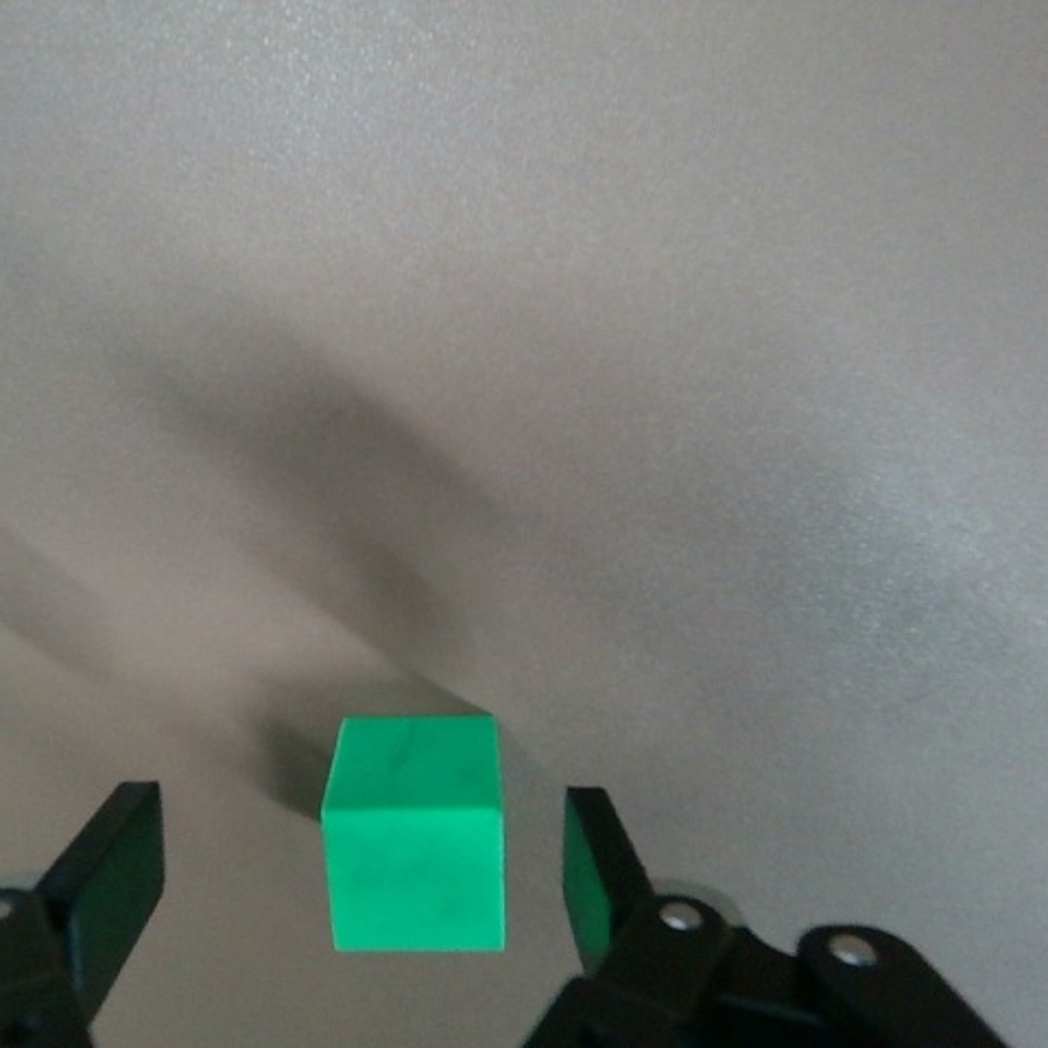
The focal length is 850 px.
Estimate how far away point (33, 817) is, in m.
0.193
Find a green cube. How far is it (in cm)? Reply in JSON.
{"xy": [415, 806], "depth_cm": 14.7}
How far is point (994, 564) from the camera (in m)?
0.163
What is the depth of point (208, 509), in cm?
16.9
